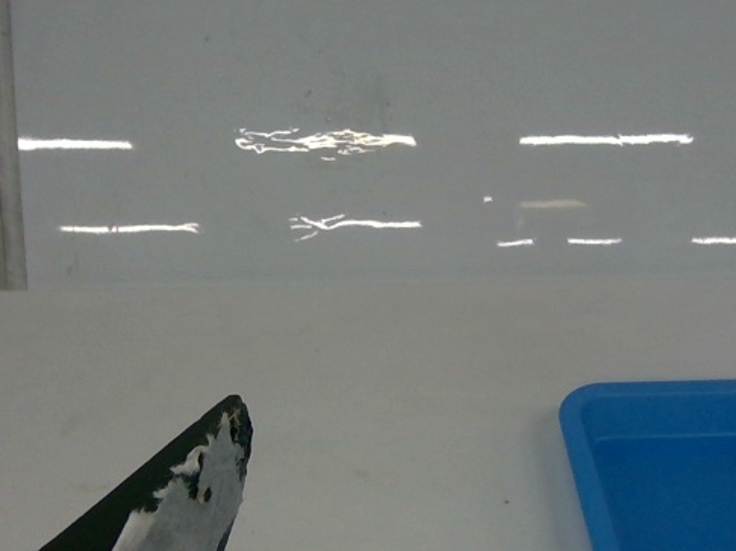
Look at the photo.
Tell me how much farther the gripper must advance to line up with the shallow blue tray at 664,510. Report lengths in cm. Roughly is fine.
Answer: 16 cm or so.
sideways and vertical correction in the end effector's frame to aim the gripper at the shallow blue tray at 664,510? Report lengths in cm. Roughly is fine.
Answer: The gripper should go 11 cm to the right and 22 cm down.
